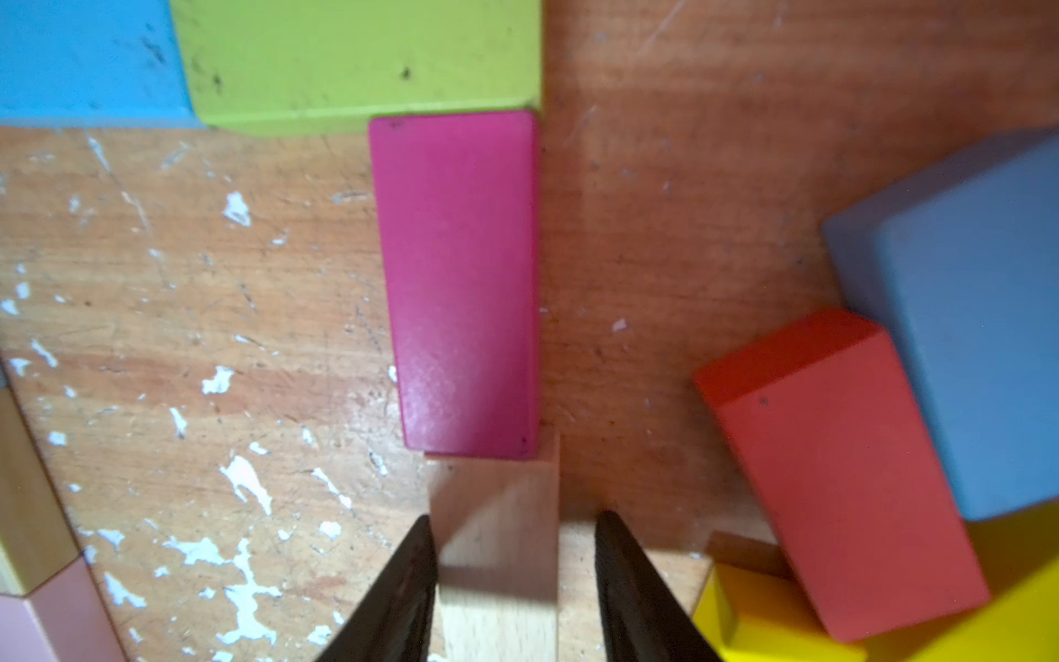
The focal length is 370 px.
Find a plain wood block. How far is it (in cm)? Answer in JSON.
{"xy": [496, 550], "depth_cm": 8.4}
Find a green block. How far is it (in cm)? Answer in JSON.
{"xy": [356, 57], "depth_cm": 6.0}
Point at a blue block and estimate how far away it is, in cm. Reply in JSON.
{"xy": [85, 57], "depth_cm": 6.6}
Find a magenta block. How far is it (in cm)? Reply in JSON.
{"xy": [464, 286], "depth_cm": 6.8}
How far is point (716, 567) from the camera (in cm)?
9.4
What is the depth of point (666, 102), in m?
0.07
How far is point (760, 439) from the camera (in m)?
0.07
